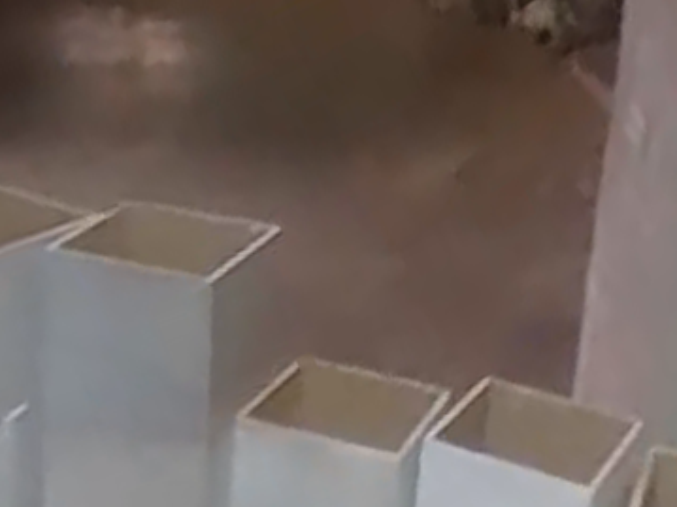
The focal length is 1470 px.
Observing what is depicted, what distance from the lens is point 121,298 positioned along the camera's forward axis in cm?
83.6

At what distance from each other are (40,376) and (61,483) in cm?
8.3

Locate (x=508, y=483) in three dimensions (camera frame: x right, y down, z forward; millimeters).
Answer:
(103, 140, 894)

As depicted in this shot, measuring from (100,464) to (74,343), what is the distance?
0.297ft

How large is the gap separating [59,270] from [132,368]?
7.7cm

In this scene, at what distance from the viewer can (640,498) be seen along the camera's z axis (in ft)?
3.011

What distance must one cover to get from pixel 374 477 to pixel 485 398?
0.377 ft

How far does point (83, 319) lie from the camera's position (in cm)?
84.7

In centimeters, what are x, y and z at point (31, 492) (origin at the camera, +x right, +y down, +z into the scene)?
(-19.5, 15.2, 92.5)

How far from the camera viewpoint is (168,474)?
2.972 feet

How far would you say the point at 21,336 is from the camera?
33.79 inches

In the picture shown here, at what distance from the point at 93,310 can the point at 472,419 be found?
0.284 meters

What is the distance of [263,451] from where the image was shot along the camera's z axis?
0.910 m

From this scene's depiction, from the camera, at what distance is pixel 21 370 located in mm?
875

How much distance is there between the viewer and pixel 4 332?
859mm

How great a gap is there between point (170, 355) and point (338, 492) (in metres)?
0.143

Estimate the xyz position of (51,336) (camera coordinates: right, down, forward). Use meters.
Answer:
(-0.169, 0.049, 0.858)
